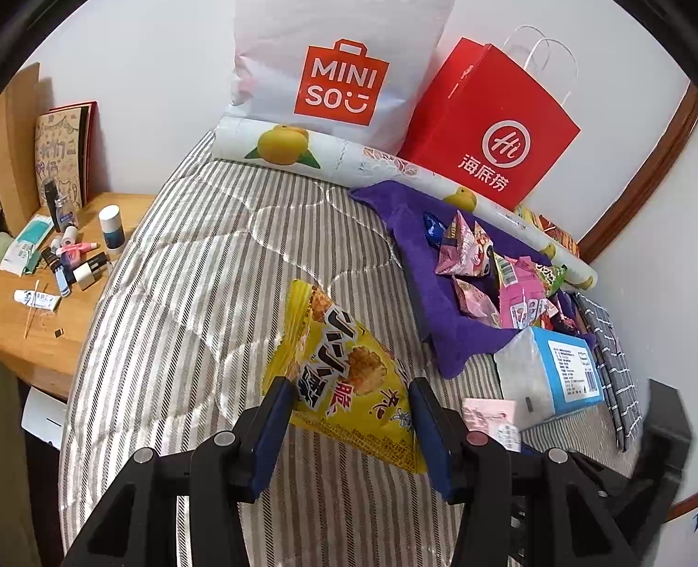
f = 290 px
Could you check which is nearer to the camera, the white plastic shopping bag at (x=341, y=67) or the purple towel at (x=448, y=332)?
purple towel

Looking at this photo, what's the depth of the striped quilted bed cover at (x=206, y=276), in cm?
19.7

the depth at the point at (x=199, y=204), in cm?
23.9

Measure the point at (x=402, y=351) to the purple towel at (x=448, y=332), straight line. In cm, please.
4.1

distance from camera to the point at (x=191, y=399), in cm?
13.9

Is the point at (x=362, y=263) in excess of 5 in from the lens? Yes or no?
Yes

